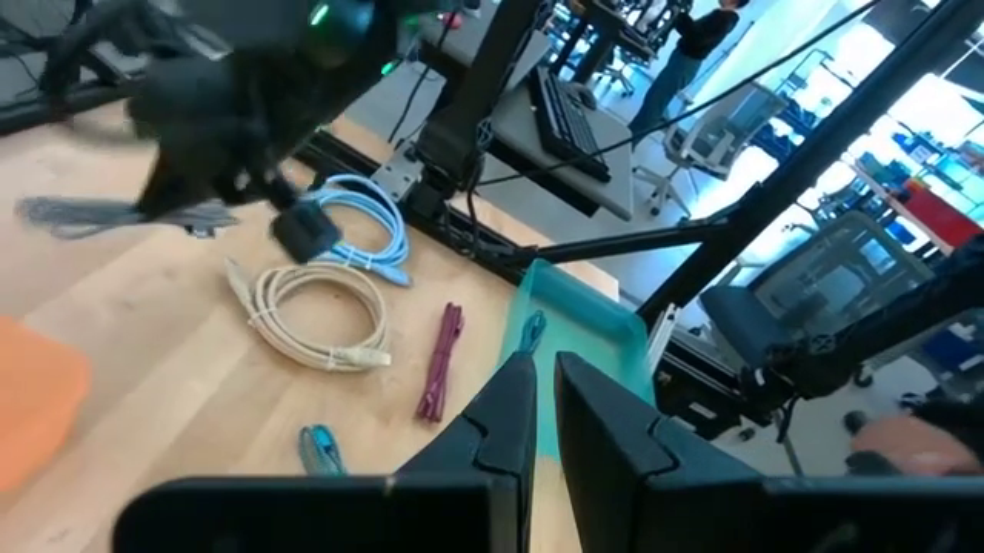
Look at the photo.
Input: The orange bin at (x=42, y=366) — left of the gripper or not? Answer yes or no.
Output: yes
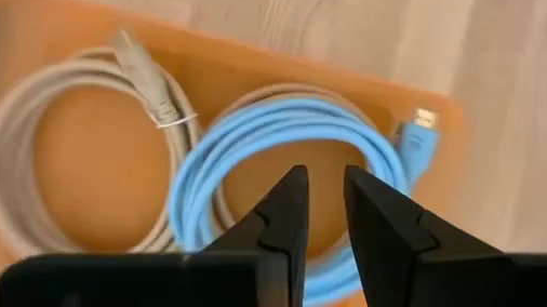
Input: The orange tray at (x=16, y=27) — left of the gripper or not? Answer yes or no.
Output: yes
